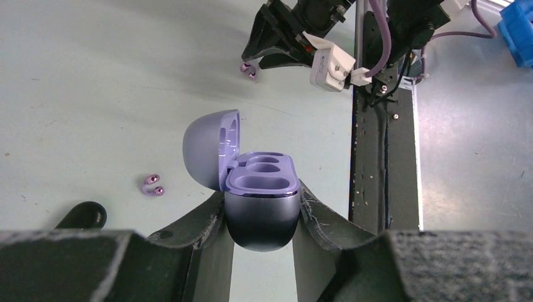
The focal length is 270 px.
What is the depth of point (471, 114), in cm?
54.3
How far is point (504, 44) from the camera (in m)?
0.65
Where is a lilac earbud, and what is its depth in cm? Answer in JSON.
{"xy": [158, 191], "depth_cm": 34.6}
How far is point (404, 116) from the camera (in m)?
0.49
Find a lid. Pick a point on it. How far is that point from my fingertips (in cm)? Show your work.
Where the fingertips would meet: at (265, 186), depth: about 14.9 cm
Lid: at (212, 138), depth: about 8.8 cm
Ahead = object depth - fingertip depth = 8.8 - 14.9 = -6.1 cm
Right of the fingertips: about -1.7 cm
Down from the fingertips: about -2.3 cm
Straight-line distance = sqrt(ahead^2 + right^2 + down^2) = sqrt((-6.1)^2 + (-1.7)^2 + (-2.3)^2) = 6.7 cm
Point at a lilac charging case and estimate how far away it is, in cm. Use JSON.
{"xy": [254, 176], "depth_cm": 10.1}
